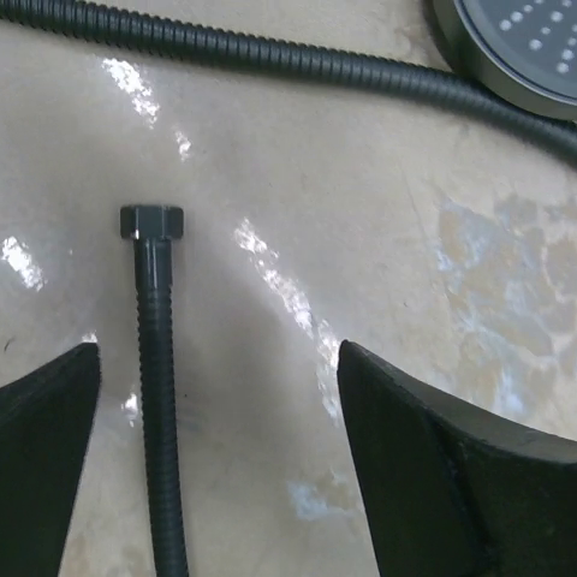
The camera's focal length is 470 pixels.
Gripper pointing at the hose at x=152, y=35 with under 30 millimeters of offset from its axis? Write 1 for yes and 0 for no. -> 0
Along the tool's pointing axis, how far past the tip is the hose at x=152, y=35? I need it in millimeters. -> Around 108 millimeters to go.
